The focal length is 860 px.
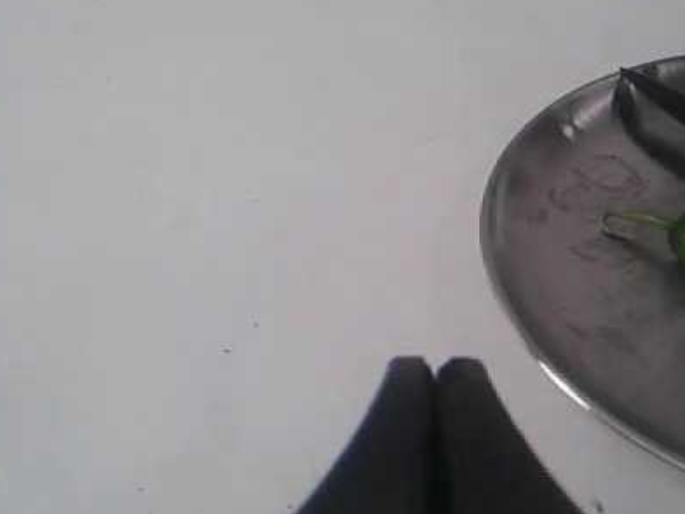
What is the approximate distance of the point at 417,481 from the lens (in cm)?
8.6

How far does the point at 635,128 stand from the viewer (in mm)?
402

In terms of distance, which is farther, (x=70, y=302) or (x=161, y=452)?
(x=70, y=302)

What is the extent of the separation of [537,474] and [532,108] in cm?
36.6

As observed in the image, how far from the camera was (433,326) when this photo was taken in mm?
326

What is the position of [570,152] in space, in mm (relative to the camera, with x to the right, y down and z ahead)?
(108, -49, 395)

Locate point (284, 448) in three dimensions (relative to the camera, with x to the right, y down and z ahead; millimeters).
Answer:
(-19, 64, 296)

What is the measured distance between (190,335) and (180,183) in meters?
0.10

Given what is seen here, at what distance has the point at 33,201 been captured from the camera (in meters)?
0.42

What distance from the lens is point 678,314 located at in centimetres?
31.7

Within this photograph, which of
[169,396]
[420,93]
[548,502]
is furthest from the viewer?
[420,93]

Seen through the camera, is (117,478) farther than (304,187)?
No

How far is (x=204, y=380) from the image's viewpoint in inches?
12.74

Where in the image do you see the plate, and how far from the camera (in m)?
[567,337], 0.315 m

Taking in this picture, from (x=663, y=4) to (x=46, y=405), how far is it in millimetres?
404

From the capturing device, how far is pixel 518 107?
1.423 ft

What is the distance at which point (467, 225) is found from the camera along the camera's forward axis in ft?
1.21
